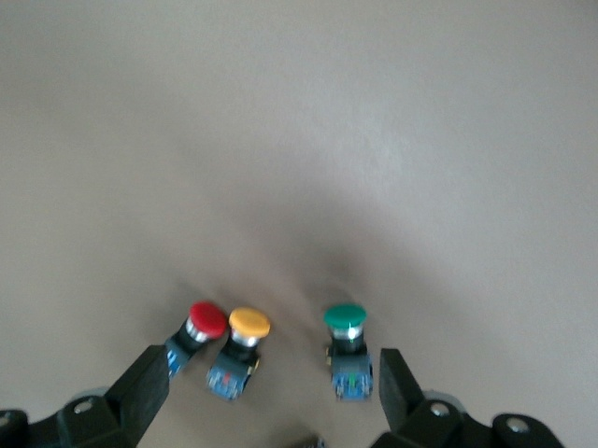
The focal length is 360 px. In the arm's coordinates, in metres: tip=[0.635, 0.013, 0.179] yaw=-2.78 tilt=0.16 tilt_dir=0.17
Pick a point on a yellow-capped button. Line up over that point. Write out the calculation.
Yellow-capped button: at (249, 322)
Where the gripper would land: (318, 273)
Error right in the picture ≈ -0.061 m
Error up in the picture ≈ -0.042 m
Picture right, in the arm's axes = (cos(yaw), sin(yaw)) = (cos(-2.78), sin(-2.78)) = (-0.935, -0.354)
Picture up, in the arm's axes = (-sin(yaw), cos(yaw)) = (0.354, -0.935)
Move = error right × picture right + error up × picture up = -0.061 × (-0.935, -0.354) + (-0.042) × (0.354, -0.935) = (0.042, 0.061) m
New position = tip + move = (0.635, 0.013) + (0.042, 0.061) = (0.677, 0.074) m
Distance to move = √(0.042² + 0.061²) = 0.074 m
Lined up to begin with (within 0.02 m)? 0.074 ≥ 0.02, so no
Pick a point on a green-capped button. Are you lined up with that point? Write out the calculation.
Green-capped button: at (346, 316)
Where the gripper would land: (318, 273)
Error right in the picture ≈ 0.027 m
Error up in the picture ≈ -0.034 m
Picture right, in the arm's axes = (cos(yaw), sin(yaw)) = (cos(-2.78), sin(-2.78)) = (-0.935, -0.354)
Picture up, in the arm's axes = (-sin(yaw), cos(yaw)) = (0.354, -0.935)
Move = error right × picture right + error up × picture up = 0.027 × (-0.935, -0.354) + (-0.034) × (0.354, -0.935) = (-0.037, 0.022) m
New position = tip + move = (0.635, 0.013) + (-0.037, 0.022) = (0.598, 0.035) m
Distance to move = √((-0.037)² + 0.022²) = 0.043 m
Lined up (within 0.02 m)? 0.043 ≥ 0.02, so no
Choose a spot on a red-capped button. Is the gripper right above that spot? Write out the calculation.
Red-capped button: at (208, 317)
Where the gripper would land: (318, 273)
Error right in the picture ≈ -0.098 m
Error up in the picture ≈ -0.038 m
Picture right, in the arm's axes = (cos(yaw), sin(yaw)) = (cos(-2.78), sin(-2.78)) = (-0.935, -0.354)
Picture up, in the arm's axes = (-sin(yaw), cos(yaw)) = (0.354, -0.935)
Move = error right × picture right + error up × picture up = -0.098 × (-0.935, -0.354) + (-0.038) × (0.354, -0.935) = (0.078, 0.070) m
New position = tip + move = (0.635, 0.013) + (0.078, 0.070) = (0.713, 0.083) m
Distance to move = √(0.078² + 0.070²) = 0.105 m
Lined up (within 0.02 m)? 0.105 ≥ 0.02, so no
